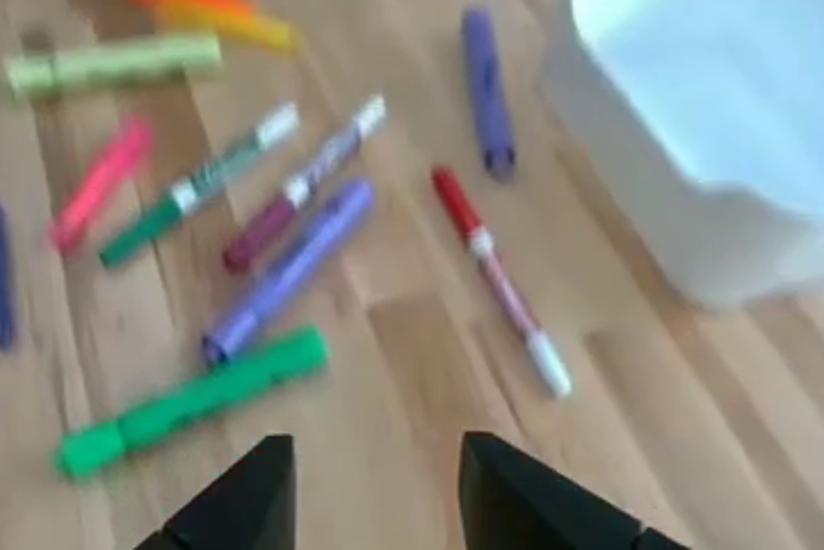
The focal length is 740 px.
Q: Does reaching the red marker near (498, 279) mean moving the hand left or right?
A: Right
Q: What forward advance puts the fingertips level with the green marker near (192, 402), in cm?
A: Approx. 18.4 centimetres
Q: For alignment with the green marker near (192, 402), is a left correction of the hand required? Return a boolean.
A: True
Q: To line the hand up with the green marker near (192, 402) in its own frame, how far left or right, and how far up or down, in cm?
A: 6.2 centimetres left, 7.9 centimetres down
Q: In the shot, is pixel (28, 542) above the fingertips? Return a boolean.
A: False
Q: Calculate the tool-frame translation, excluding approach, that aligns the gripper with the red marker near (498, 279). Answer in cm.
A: 7.8 centimetres right, 4.4 centimetres down
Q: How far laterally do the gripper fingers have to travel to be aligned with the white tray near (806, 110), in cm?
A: 25.5 centimetres right
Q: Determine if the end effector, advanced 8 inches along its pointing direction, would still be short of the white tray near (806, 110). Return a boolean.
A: True
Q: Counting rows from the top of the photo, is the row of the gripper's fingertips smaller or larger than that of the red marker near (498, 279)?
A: Larger
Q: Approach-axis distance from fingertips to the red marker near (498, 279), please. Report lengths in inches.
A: Approx. 9.8 inches
